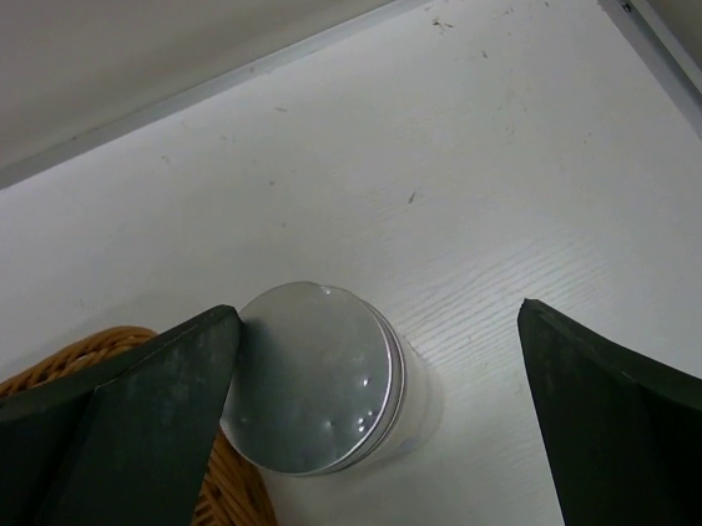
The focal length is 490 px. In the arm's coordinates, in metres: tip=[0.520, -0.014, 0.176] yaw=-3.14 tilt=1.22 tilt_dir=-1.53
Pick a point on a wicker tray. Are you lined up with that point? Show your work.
Wicker tray: at (235, 515)
Where the gripper would land if it went straight down: (377, 314)
Offset right in the picture ~ -0.079 m
Offset up in the picture ~ -0.070 m
Picture right, in the arm's axes = (cos(yaw), sin(yaw)) = (cos(-3.14), sin(-3.14)) = (-1.000, -0.002)
Picture up, in the arm's axes = (-sin(yaw), cos(yaw)) = (0.002, -1.000)
Move = offset right * picture right + offset up * picture up = -0.079 * (-1.000, -0.002) + (-0.070) * (0.002, -1.000) = (0.079, 0.070) m
Goal = tip + move = (0.520, -0.014) + (0.079, 0.070) = (0.599, 0.056) m
Distance to move = sqrt(0.079**2 + 0.070**2) = 0.106 m
Lined up (within 0.02 m)? 0.106 >= 0.02, so no
